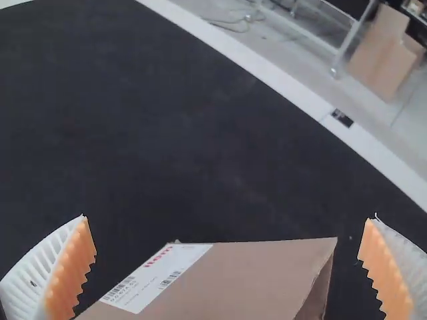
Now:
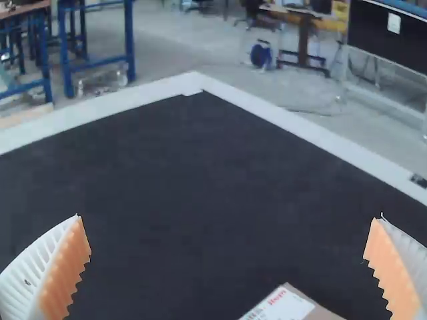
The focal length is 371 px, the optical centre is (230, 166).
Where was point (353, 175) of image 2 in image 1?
[268, 98]
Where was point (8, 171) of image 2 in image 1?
out of view
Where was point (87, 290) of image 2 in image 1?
out of view
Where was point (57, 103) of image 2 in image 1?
out of view
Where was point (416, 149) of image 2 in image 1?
[323, 82]
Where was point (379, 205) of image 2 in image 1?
[298, 138]
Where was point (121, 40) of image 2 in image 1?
out of view
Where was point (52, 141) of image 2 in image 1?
out of view
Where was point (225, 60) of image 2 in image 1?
out of view
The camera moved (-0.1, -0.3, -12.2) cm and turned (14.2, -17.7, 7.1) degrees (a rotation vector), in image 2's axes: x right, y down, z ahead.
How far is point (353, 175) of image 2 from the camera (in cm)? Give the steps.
In image 1: (268, 98)
Lens distortion: too large to triangulate
Estimated depth ~ 70.3 cm
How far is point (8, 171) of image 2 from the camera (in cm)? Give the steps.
In image 1: out of view, so can't triangulate
Estimated depth ~ 62.0 cm
